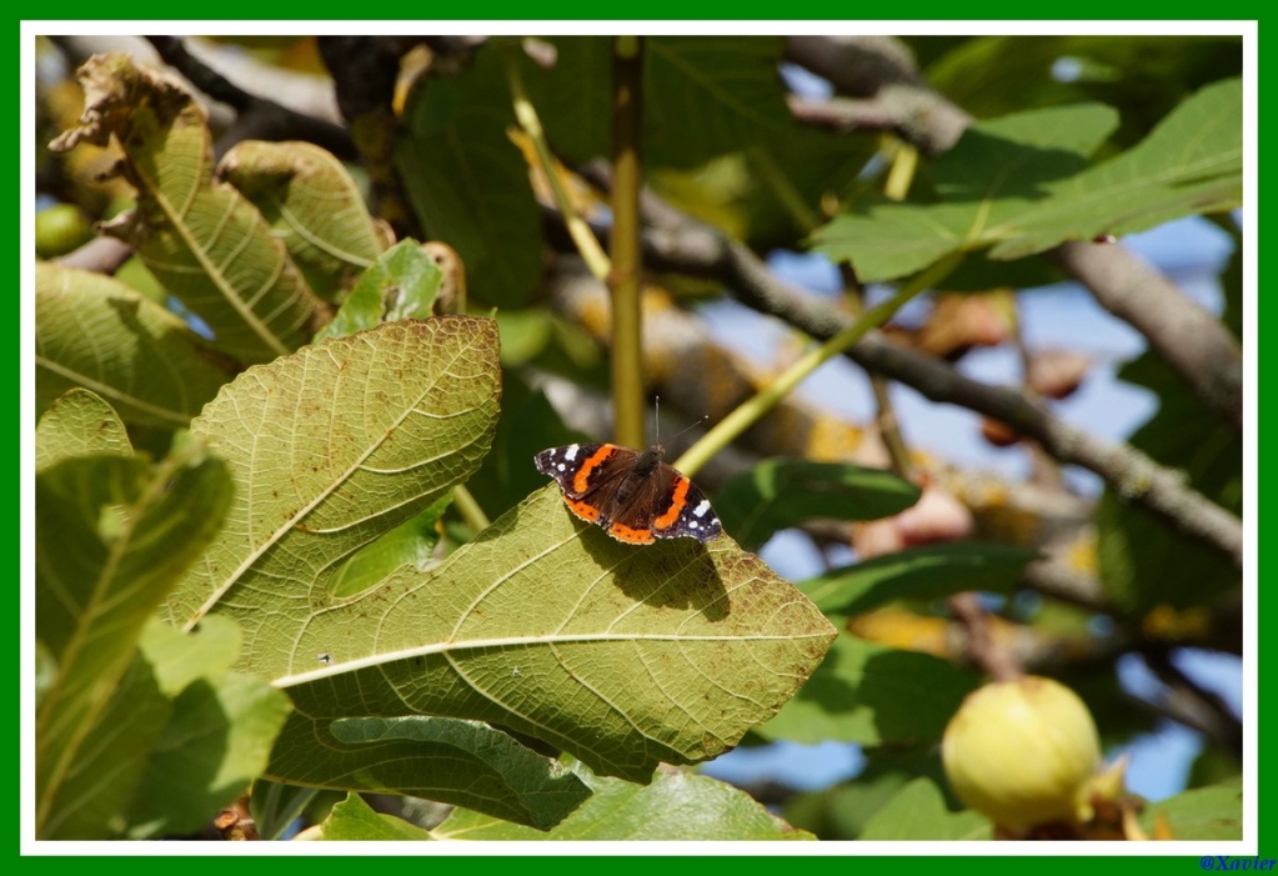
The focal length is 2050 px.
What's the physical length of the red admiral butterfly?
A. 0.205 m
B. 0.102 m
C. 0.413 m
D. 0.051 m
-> D
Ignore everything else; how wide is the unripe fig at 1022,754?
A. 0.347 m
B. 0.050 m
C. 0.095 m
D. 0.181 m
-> B
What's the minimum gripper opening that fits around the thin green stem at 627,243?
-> 0.009 m
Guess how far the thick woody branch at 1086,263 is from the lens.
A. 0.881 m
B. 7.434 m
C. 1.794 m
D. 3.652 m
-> A
